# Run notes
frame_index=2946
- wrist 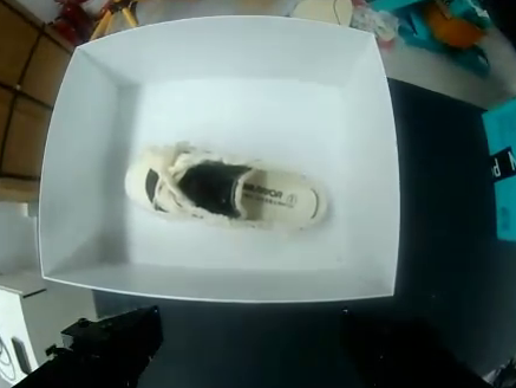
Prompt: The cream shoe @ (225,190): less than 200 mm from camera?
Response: nope

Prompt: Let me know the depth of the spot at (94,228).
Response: 308 mm

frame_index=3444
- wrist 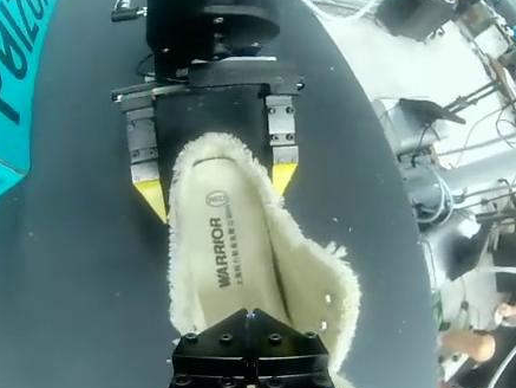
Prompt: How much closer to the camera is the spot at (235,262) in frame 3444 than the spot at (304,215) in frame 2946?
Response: 135 mm

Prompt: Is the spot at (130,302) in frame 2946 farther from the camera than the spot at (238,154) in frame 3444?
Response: yep

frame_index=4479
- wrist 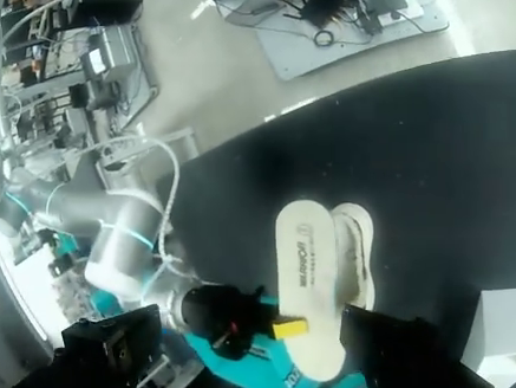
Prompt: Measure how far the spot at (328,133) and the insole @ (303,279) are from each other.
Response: 230 mm

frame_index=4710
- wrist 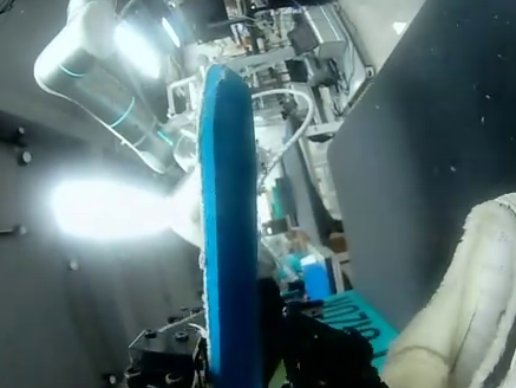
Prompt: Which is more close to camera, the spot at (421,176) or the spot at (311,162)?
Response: the spot at (421,176)

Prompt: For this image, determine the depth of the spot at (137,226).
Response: 3193 mm

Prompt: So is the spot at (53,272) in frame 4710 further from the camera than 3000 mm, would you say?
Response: nope

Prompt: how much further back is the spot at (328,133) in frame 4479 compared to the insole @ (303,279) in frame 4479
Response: 121 mm

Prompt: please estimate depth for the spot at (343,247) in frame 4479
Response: 400 mm

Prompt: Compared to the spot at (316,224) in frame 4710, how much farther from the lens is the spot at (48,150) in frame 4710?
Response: 861 mm

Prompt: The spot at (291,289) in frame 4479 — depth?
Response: 261 mm

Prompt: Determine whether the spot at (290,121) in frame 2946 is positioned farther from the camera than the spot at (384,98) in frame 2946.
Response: yep

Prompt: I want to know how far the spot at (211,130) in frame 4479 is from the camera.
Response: 1514 mm

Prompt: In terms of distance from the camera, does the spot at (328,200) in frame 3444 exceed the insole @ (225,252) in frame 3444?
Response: yep

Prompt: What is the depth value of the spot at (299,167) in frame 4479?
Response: 424 mm

